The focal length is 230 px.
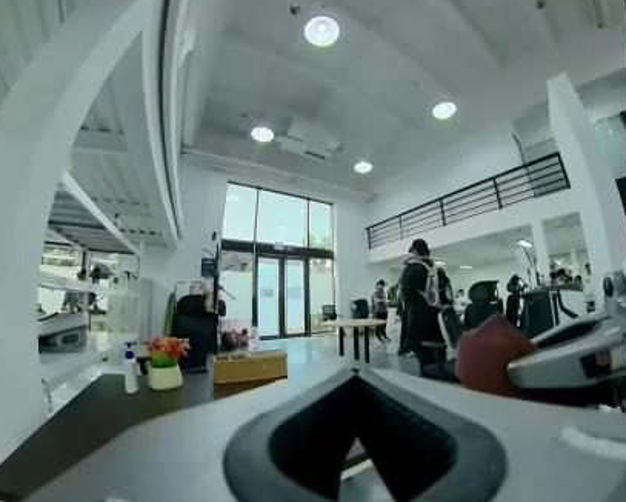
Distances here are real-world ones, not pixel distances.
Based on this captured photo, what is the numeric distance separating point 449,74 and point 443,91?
1.431 feet

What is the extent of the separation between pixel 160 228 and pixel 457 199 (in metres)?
6.327

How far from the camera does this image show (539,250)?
3.012 metres

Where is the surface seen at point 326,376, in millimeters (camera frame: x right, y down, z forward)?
(5, 55, 93)

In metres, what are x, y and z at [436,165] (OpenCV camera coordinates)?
(3.264, -2.349, 5.461)

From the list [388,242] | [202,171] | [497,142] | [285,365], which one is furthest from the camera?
[388,242]

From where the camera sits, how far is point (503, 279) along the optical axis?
410.2 cm

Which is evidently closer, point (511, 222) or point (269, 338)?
point (511, 222)

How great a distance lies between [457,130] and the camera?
189.98 inches

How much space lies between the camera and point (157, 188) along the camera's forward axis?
2597 millimetres

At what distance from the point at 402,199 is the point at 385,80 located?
337.4cm

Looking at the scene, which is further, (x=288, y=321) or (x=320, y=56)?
(x=288, y=321)

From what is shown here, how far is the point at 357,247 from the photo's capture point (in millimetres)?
7346

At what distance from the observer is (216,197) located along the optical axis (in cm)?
582.0

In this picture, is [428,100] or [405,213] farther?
[405,213]

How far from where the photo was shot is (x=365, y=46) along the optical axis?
10.940ft

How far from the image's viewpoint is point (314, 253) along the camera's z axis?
7.034 m

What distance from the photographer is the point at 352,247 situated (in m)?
7.288

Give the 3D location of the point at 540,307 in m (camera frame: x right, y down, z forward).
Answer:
(2.242, 0.573, 1.607)

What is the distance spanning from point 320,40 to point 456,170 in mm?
4189

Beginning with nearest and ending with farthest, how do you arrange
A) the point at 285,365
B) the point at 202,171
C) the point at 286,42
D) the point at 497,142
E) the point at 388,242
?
the point at 285,365 → the point at 286,42 → the point at 497,142 → the point at 202,171 → the point at 388,242

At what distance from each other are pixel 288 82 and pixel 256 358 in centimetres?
517.1

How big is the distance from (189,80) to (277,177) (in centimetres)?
346.5
